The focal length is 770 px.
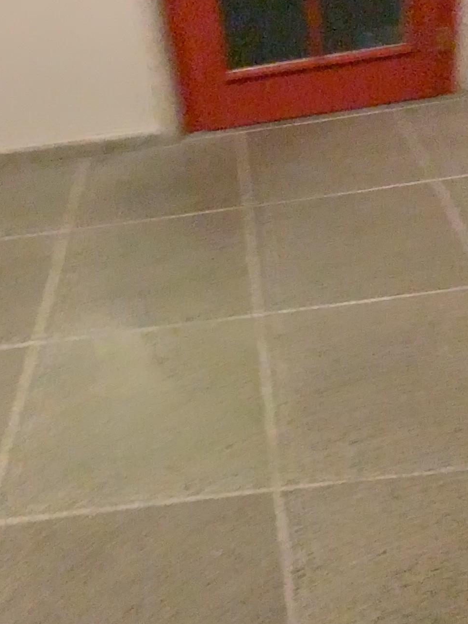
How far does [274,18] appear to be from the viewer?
321 centimetres

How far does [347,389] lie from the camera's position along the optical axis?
78.0 inches

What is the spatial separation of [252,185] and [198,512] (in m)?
1.59

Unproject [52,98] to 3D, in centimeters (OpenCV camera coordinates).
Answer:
(-77, -90, 330)

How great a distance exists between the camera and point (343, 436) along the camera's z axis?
1849 millimetres

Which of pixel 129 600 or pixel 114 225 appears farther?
pixel 114 225

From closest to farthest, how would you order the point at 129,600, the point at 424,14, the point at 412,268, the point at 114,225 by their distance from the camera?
the point at 129,600 → the point at 412,268 → the point at 114,225 → the point at 424,14

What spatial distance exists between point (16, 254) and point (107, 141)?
876 millimetres

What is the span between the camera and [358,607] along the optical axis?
146 cm

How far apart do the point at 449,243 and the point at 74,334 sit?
121 cm

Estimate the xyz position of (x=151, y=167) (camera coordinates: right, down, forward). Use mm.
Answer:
(-346, -603, 3247)

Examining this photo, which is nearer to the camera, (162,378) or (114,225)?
(162,378)

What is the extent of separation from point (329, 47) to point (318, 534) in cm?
230

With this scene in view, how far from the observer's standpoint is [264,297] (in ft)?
7.74

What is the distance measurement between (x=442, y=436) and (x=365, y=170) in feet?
4.69

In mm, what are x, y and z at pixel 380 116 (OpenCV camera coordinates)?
(625, -835, 3340)

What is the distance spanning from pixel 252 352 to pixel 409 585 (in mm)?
839

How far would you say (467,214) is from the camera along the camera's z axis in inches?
103

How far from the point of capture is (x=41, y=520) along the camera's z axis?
1748 millimetres

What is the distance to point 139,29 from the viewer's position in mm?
3190

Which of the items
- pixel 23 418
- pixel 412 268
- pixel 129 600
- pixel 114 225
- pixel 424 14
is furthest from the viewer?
pixel 424 14

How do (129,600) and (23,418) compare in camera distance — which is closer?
(129,600)

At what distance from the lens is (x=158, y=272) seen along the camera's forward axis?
256cm
